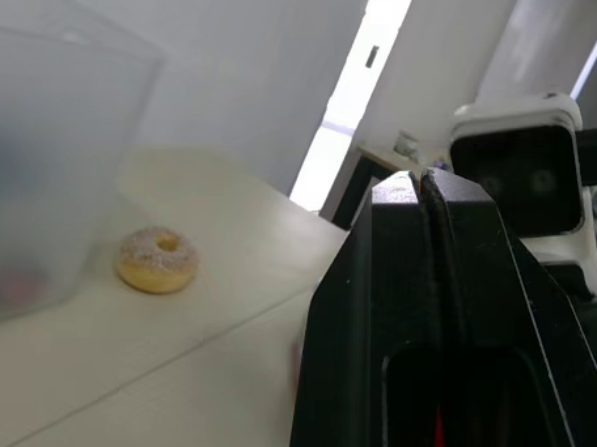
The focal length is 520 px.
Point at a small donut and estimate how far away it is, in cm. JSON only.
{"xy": [156, 260], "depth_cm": 47.7}
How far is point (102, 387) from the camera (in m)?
0.357
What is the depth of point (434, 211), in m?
0.074
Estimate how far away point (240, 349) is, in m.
0.452
